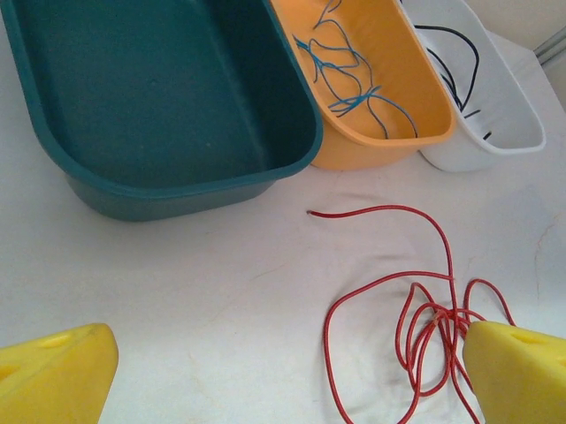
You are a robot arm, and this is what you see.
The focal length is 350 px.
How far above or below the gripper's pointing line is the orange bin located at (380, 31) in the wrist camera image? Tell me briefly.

Target offset 8.6 centimeters up.

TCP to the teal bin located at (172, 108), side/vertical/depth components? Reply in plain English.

Estimate: 8.7 centimeters to the left, 2.9 centimeters up and 19.9 centimeters forward.

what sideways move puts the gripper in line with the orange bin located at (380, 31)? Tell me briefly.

Probably 10.1 centimeters to the right.

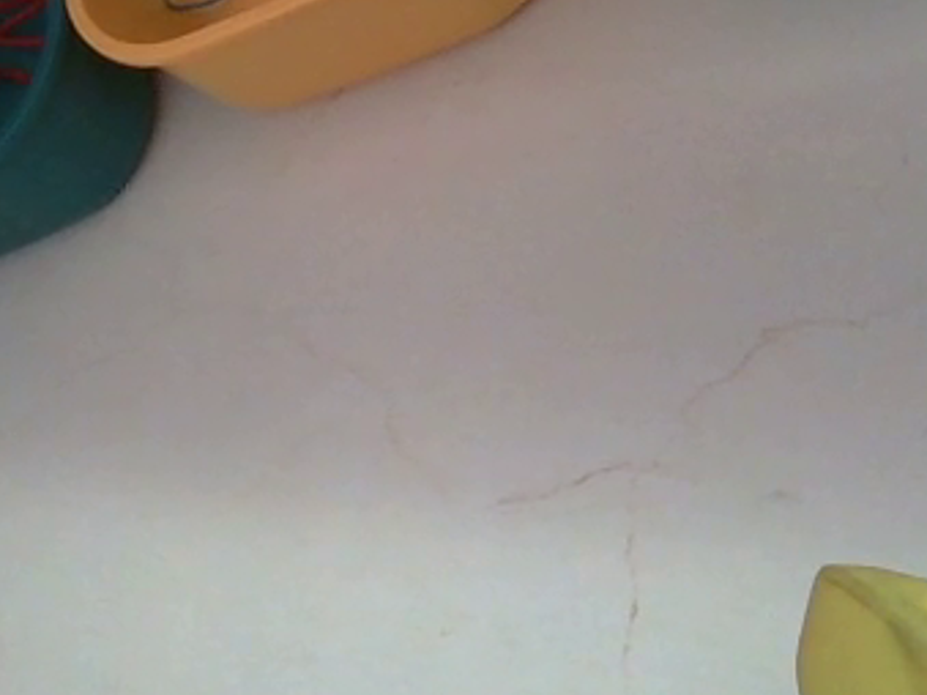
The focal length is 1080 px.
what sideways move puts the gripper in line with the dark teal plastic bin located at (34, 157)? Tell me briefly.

Probably 11.5 centimeters to the left.

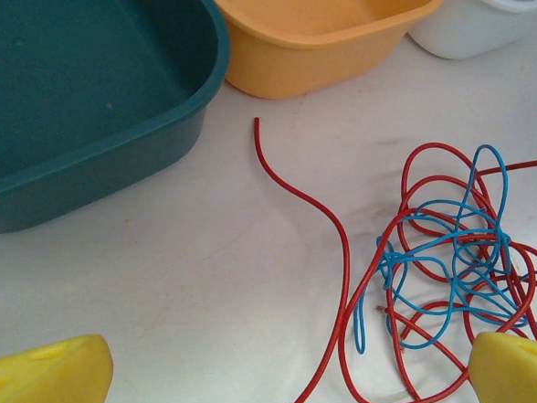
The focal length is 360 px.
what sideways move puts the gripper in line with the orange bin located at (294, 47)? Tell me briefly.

Probably 0.3 centimeters to the right.

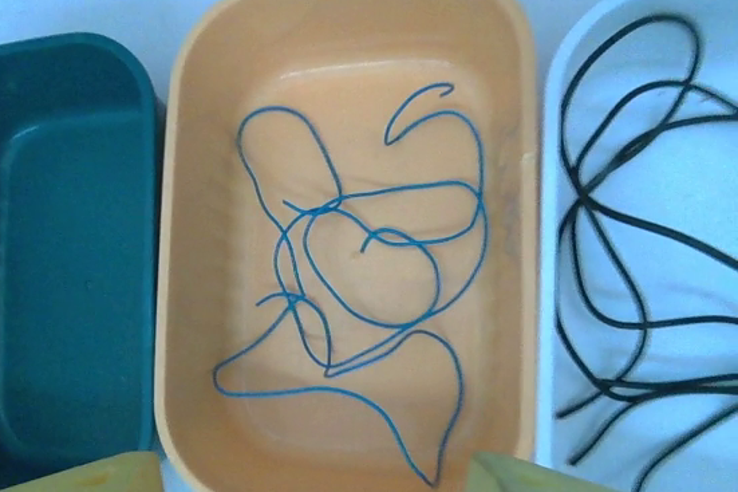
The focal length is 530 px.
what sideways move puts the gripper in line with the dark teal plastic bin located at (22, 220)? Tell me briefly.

Probably 19.0 centimeters to the left.

